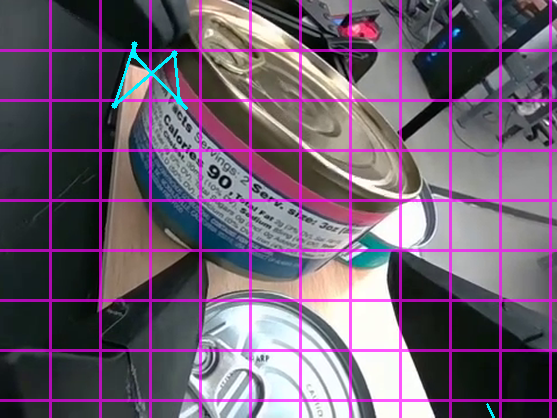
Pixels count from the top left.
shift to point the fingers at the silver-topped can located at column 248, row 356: Left 0.7 inches / down 1.3 inches.
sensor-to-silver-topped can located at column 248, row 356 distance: 4.9 inches.
